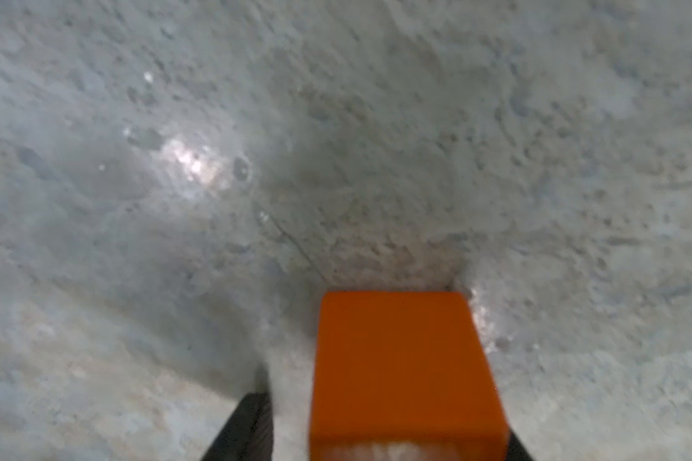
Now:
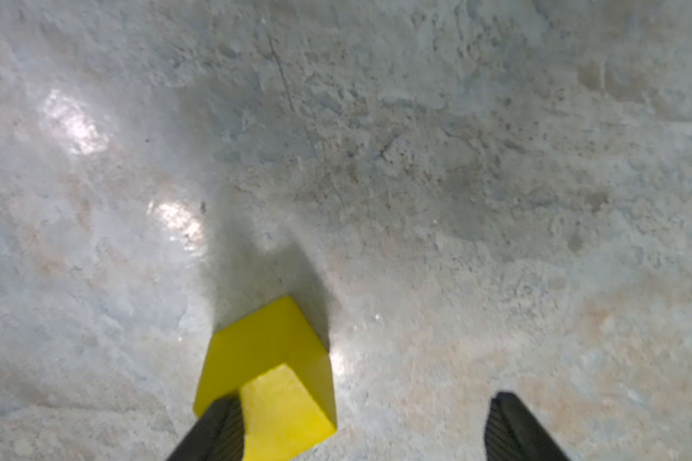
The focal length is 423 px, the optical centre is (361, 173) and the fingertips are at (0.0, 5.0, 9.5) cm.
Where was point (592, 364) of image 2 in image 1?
out of view
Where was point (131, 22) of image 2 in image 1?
[131, 251]
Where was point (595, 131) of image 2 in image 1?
out of view
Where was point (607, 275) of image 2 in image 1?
out of view
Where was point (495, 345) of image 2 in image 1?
[647, 445]
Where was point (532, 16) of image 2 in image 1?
[612, 83]
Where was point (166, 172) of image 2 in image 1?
[217, 369]
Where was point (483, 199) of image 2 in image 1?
[592, 307]
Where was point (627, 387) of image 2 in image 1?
out of view
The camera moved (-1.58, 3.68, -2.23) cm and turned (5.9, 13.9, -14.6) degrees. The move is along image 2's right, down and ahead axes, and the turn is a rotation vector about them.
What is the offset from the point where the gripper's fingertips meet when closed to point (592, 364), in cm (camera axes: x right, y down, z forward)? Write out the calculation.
In image 1: out of view, so can't triangulate
Depth ≈ 14.0 cm
Right of the camera ≈ 7.7 cm
Down from the camera ≈ 5.9 cm
Offset = (right, down, depth) − fingertips = (7.7, 5.9, 14.0) − (0.0, 5.0, 9.5) = (7.7, 0.9, 4.5) cm
Would the fingertips close on that exact spot? no
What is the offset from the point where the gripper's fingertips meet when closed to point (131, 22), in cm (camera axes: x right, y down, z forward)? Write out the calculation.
In image 1: (131, 251)
Lens distortion: small
With the camera's turn undone = (131, 251) rotated by (-5.9, -13.9, 14.6) degrees = (-54, 227)
Parallax in y = 227 − 22 = 205 px
Pixels from centre = 227 − 173 = 54 px
Depth = (focal length × move down − pixels from centre × move ahead) / parallax = (423 × 3.68 − 54 × (-2.23)) / 205 = (1556.64 − (-120.42)) / 205 = 1677.06 / 205 = 8.2 cm
Right of the camera ≈ -4.5 cm
Down from the camera ≈ -2.7 cm
Offset = (right, down, depth) − fingertips = (-4.5, -2.7, 8.2) − (0.0, 5.0, 9.5) = (-4.5, -7.7, -1.3) cm
Would the fingertips close on that exact spot? no
